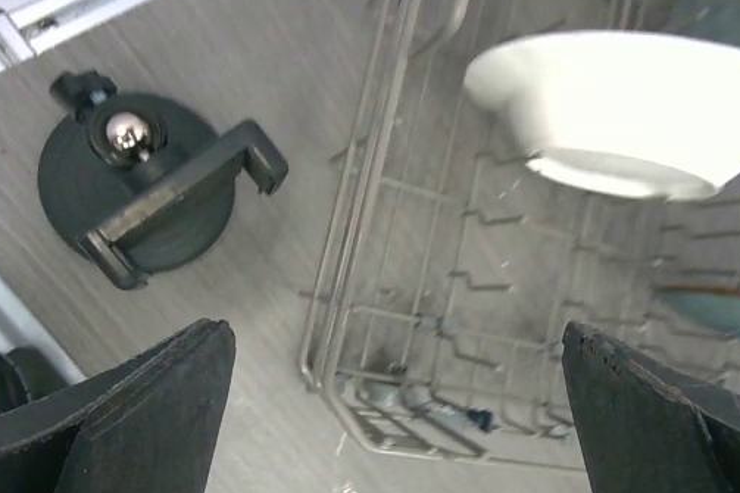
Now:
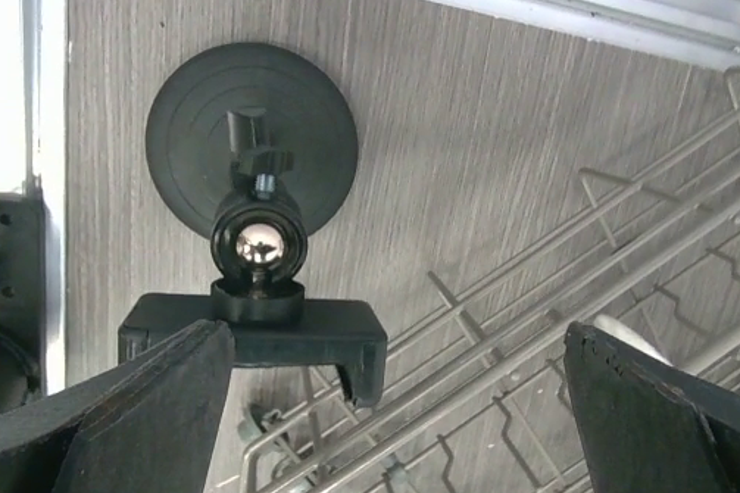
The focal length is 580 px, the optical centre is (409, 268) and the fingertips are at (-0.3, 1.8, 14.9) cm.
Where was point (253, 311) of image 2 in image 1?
[153, 169]
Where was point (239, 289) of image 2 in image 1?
[132, 165]
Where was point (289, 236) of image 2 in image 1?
[140, 114]
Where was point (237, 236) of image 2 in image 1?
[107, 139]
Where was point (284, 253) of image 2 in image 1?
[147, 127]
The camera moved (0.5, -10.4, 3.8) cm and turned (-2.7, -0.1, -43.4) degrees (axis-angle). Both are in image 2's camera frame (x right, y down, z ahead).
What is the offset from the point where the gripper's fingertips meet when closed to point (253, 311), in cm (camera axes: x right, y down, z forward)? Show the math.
Same point in image 1: (153, 169)
Lens distortion: small
Corrected for the turn = (153, 169) rotated by (2.7, 0.1, 43.4) degrees = (300, -8)
Disparity in y = -8 − 311 = -319 px
Pixels from centre = -8 − 268 = -276 px
Depth = (focal length × move down − pixels from centre × move ahead) / disparity = (580 × (-10.4) − (-276) × 3.8) / (-319) = (-6032 − (-1048.8)) / (-319) = -4983.2 / (-319) = 15.6 cm
Right of the camera = (x − centre x) × depth / focal length = (253 − 409) × 15.6 / 580 = -4.2 cm
Down from the camera = (y − centre y) × depth / focal length = (311 − 268) × 15.6 / 580 = 1.2 cm
Offset = (right, down, depth) − fingertips = (-4.2, 1.2, 15.6) − (-0.3, 1.8, 14.9) = (-3.9, -0.6, 0.7) cm
Would closing now pinch that exact spot? maybe
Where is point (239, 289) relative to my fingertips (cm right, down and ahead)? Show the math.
Same point in image 1: (132, 165)
Lens distortion: small
Corrected for the turn = (132, 165) rotated by (2.7, 0.1, 43.4) degrees = (287, -26)
Disparity in y = -26 − 289 = -315 px
Pixels from centre = -26 − 268 = -294 px
Depth = (focal length × move down − pixels from centre × move ahead) / disparity = (580 × (-10.4) − (-294) × 3.8) / (-315) = (-6032 − (-1117.2)) / (-315) = -4914.8 / (-315) = 15.6 cm
Right of the camera = (x − centre x) × depth / focal length = (239 − 409) × 15.6 / 580 = -4.6 cm
Down from the camera = (y − centre y) × depth / focal length = (289 − 268) × 15.6 / 580 = 0.6 cm
Offset = (right, down, depth) − fingertips = (-4.6, 0.6, 15.6) − (-0.3, 1.8, 14.9) = (-4.3, -1.2, 0.7) cm
Would closing now pinch that exact spot? maybe
